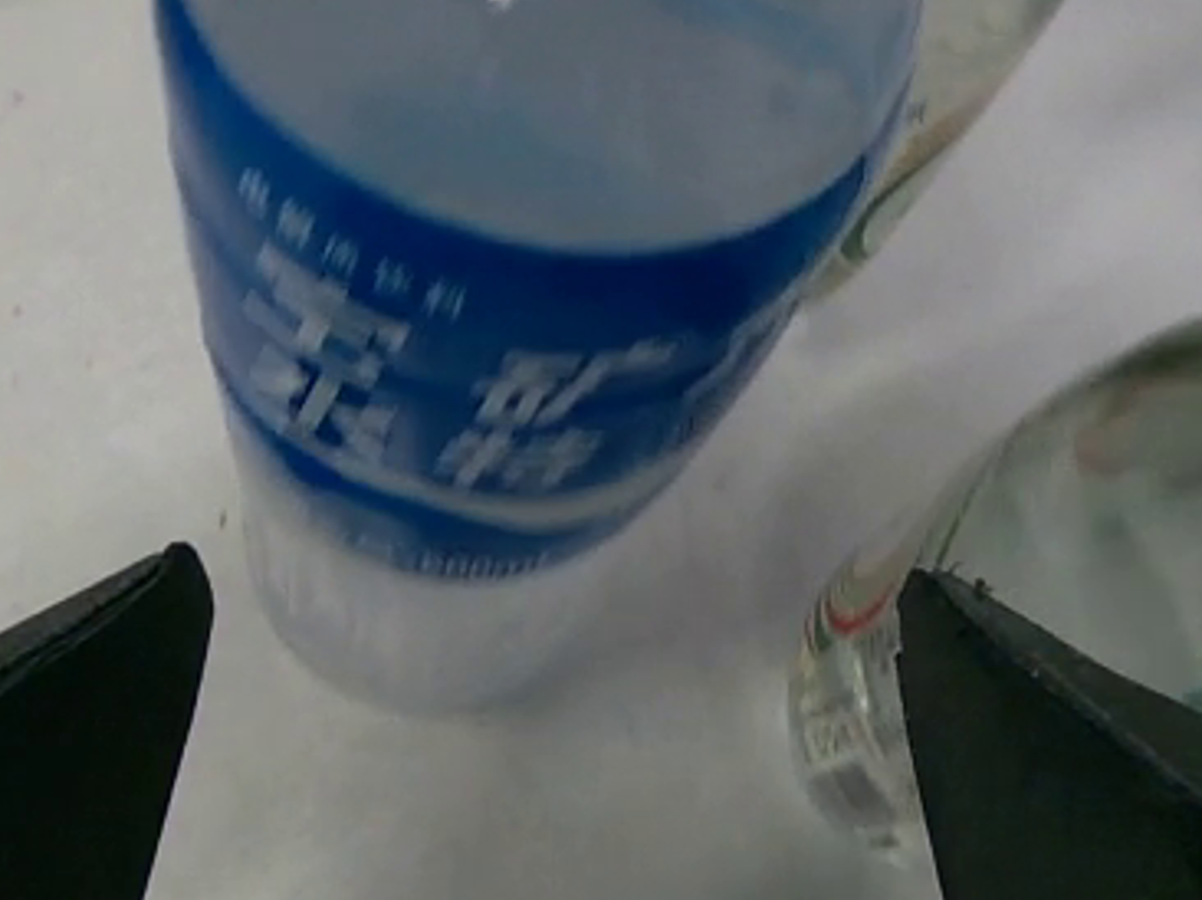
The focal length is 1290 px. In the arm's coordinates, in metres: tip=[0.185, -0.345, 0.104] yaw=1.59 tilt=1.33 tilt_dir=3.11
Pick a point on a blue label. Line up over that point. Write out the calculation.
Blue label: pixel (467, 399)
Where the gripper would land: (548, 591)
Offset right in the image ≈ -0.016 m
Offset up in the image ≈ -0.002 m
Image right, in the arm's axes = (cos(yaw), sin(yaw)) = (cos(1.59), sin(1.59)) = (-0.019, 1.000)
Image up, in the arm's axes = (-sin(yaw), cos(yaw)) = (-1.000, -0.019)
Move = offset right * image right + offset up * image up = -0.016 * (-0.019, 1.000) + (-0.002) * (-1.000, -0.019) = (0.002, -0.016) m
Goal = tip + move = (0.185, -0.345) + (0.002, -0.016) = (0.187, -0.361) m
Distance to move = sqrt(0.002^2 + (-0.016)^2) = 0.016 m
Lined up before the move (within 0.02 m)? 0.016 < 0.02, so yes
